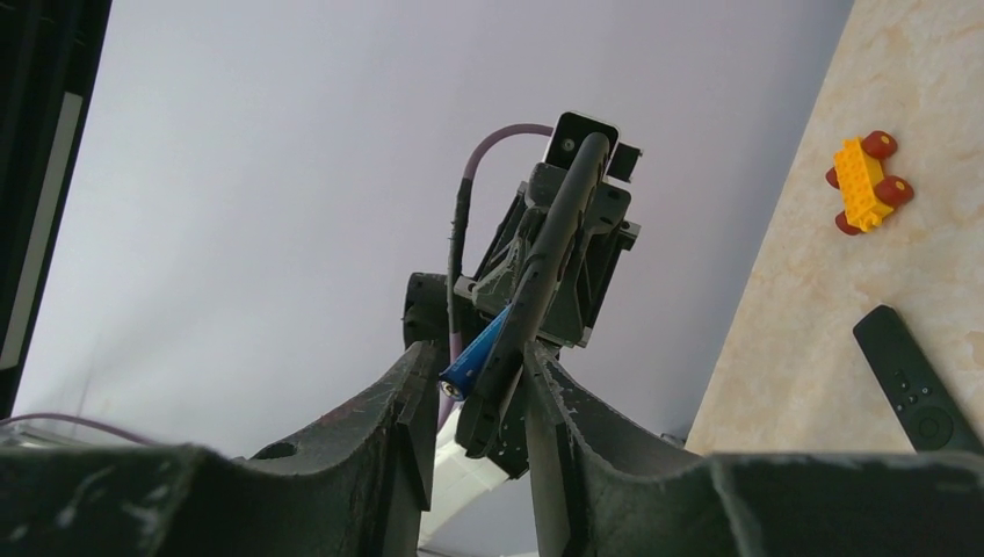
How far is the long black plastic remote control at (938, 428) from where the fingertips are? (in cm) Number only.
39.2

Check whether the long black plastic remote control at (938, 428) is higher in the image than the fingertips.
no

